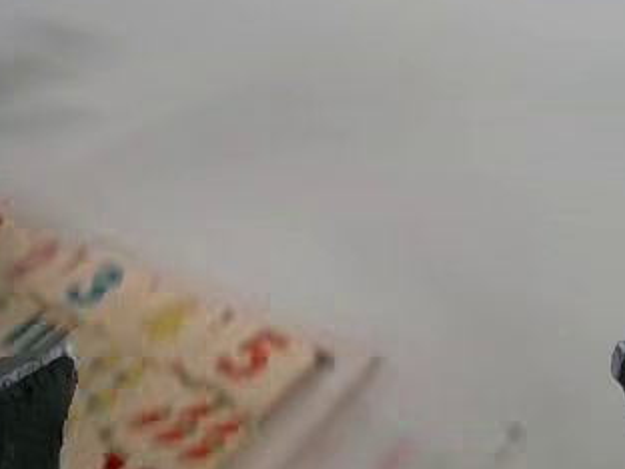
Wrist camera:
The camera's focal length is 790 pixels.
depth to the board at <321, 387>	22.2 centimeters
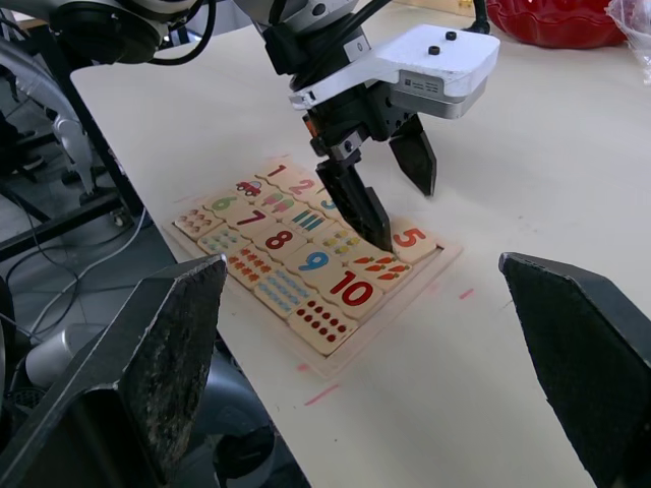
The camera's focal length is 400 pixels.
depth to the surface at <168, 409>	6.7 centimeters
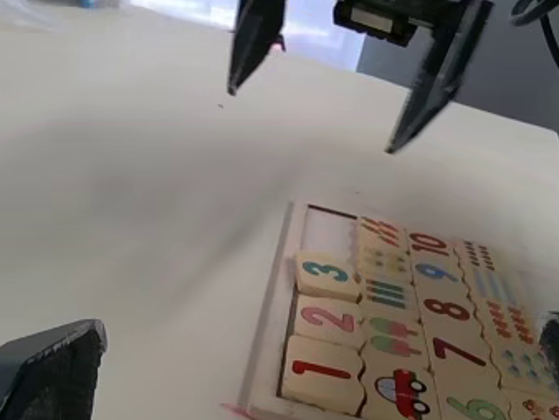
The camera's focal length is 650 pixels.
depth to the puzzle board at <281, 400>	20.6 centimeters
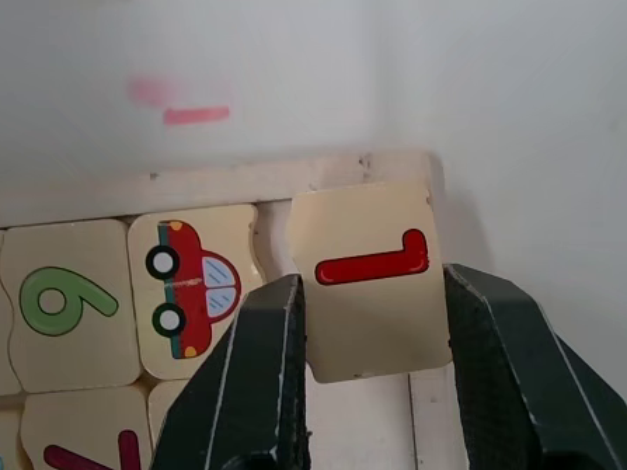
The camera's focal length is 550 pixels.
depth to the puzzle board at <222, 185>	11.5 centimeters
